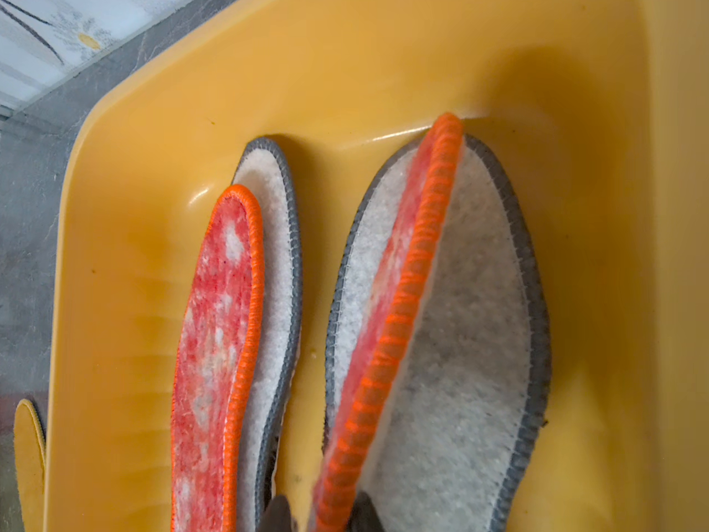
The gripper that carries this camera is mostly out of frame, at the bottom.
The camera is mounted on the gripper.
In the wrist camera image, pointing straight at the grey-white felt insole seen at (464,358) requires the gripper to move up.
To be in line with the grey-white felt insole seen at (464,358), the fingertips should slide 0.05 m right.
